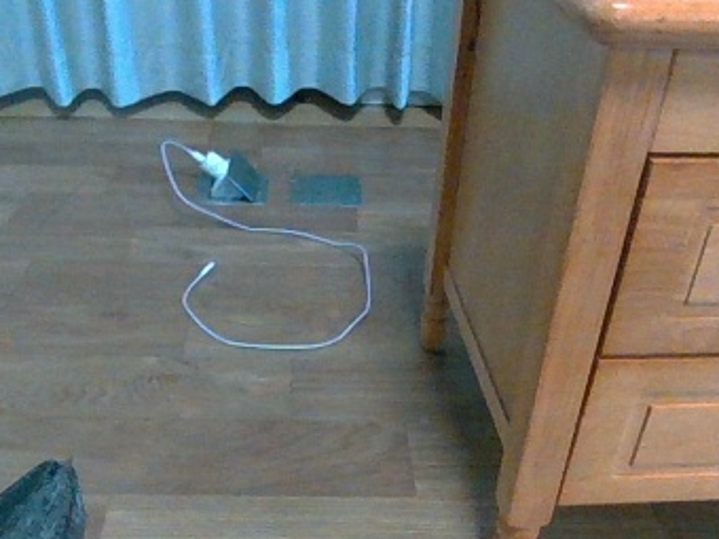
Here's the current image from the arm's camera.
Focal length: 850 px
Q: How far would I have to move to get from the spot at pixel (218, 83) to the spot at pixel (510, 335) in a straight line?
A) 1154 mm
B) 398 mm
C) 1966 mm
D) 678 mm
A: A
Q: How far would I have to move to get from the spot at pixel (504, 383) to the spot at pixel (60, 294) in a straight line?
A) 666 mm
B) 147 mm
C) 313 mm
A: A
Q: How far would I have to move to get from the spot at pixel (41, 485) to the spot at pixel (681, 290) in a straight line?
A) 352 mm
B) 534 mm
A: B
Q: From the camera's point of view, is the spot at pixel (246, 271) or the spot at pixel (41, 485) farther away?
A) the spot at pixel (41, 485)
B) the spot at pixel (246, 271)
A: B
